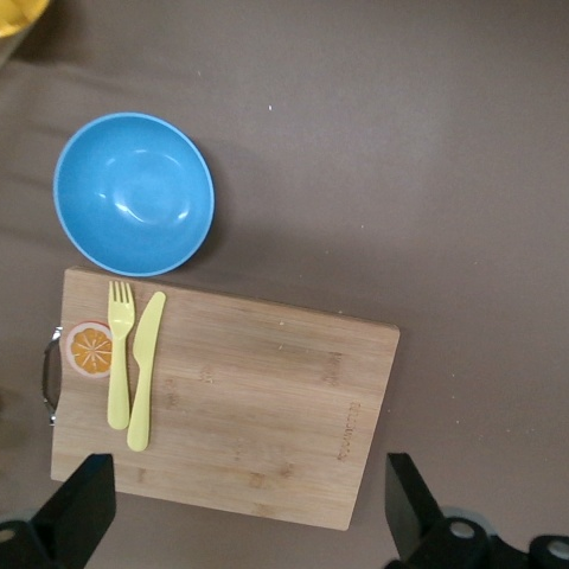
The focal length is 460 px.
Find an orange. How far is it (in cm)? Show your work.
Pixel: (90, 338)
Edge pixels: (88, 321), (88, 376)
Apparent size = 376 − 321 = 55 px
Actual size ≈ 5.6 cm
Distance = focal length × actual size / apparent size = 460 × 5.6 / 55 = 46.8 cm
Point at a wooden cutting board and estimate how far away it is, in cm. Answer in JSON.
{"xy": [269, 388], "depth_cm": 46.1}
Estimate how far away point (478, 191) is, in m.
0.424
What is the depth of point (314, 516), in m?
0.496
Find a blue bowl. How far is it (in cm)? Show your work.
Pixel: (135, 200)
Edge pixels: (133, 113), (133, 275)
Apparent size = 275 − 113 = 162 px
Actual size ≈ 13.4 cm
Distance = focal length × actual size / apparent size = 460 × 13.4 / 162 = 38.0 cm
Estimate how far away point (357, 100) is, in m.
0.408
